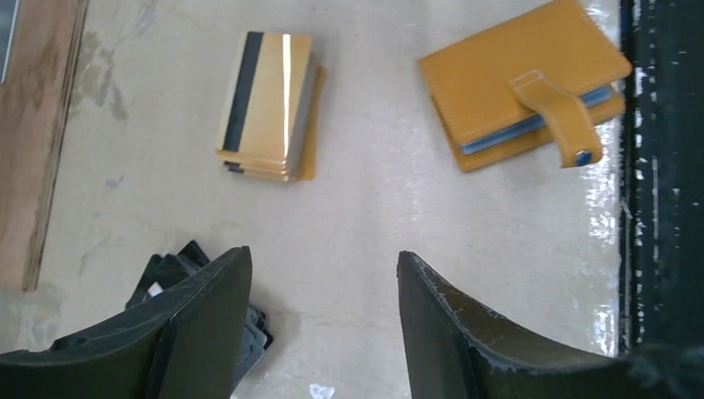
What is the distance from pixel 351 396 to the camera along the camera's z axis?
0.949 ft

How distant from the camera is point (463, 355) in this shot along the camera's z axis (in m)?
0.072

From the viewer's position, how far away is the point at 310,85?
0.301 metres

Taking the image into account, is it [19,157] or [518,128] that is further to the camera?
[19,157]

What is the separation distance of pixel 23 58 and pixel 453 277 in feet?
1.316

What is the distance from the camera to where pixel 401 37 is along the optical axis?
30.4 cm

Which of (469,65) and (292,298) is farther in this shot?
(292,298)

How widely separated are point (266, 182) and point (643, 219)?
0.800ft

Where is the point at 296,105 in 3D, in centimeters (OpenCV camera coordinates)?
(-3.7, -6.2, 28.5)

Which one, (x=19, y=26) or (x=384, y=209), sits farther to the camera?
(x=19, y=26)

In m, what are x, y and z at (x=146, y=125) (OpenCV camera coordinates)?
(-0.167, -0.060, 0.347)

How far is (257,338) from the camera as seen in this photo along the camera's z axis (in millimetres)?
277

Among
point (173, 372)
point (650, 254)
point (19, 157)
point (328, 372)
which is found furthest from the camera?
point (19, 157)

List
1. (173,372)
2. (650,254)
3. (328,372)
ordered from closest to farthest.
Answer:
(173,372)
(650,254)
(328,372)

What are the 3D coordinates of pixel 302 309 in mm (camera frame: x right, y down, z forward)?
(-34, 76, 302)

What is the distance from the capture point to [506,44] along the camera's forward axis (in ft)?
0.891

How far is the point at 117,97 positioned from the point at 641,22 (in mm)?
386

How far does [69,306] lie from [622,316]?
399 mm

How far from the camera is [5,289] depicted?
365mm

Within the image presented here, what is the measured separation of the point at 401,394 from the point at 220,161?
208 mm

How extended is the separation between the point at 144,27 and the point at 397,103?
227mm

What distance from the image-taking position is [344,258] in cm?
29.9

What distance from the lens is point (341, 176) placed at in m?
0.305
